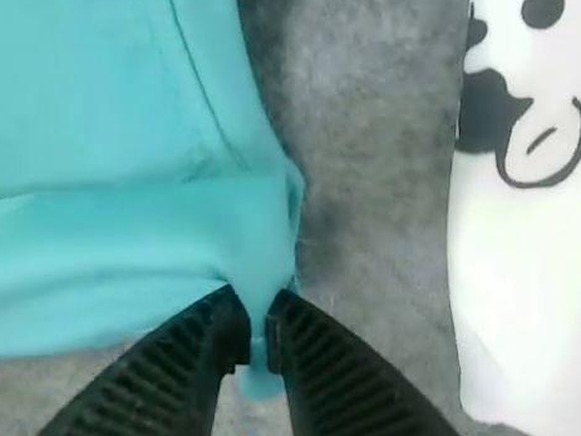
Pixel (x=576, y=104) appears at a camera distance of 15.0cm.
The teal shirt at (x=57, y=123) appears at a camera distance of 15.7cm.
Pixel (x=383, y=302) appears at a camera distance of 18.3cm.
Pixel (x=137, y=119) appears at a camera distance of 15.6cm.
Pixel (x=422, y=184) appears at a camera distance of 17.1cm.
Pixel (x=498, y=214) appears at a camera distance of 16.0cm.
